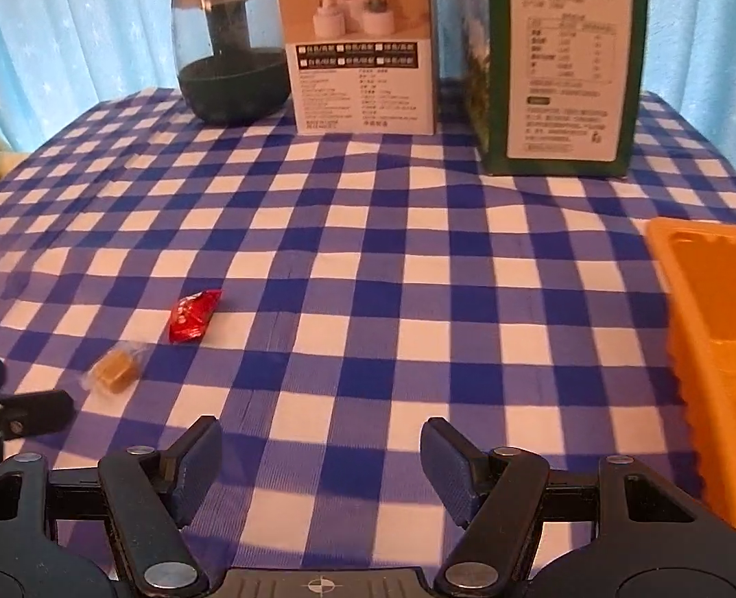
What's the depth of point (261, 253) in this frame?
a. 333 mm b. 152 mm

a

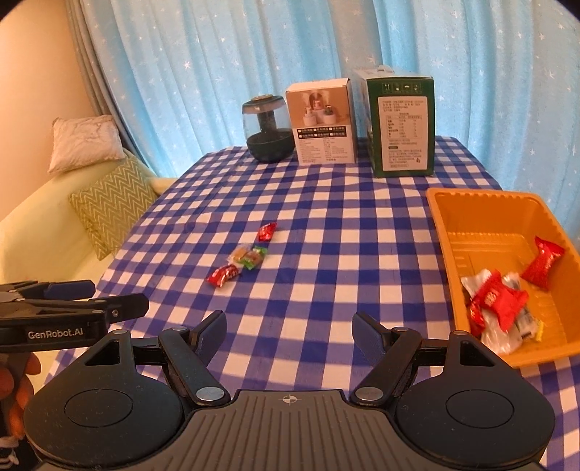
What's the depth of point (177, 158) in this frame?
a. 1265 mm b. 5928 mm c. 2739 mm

a

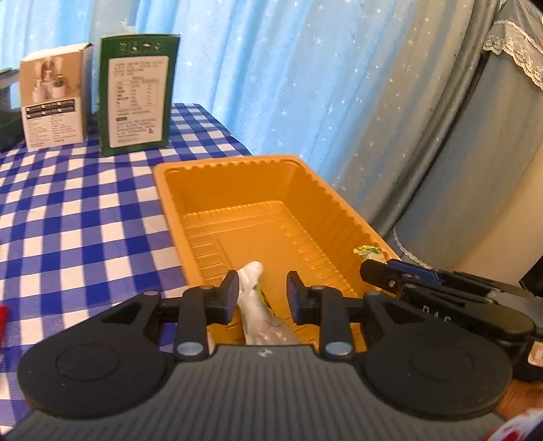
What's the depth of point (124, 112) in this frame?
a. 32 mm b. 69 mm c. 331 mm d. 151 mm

c

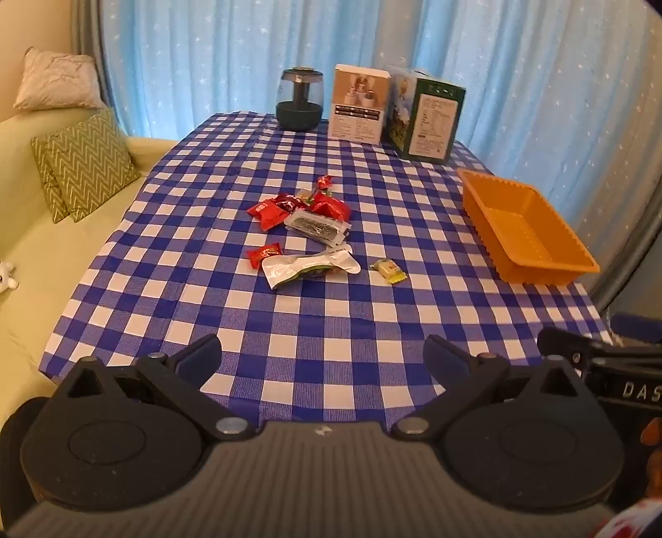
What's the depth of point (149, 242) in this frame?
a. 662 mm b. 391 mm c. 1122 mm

b

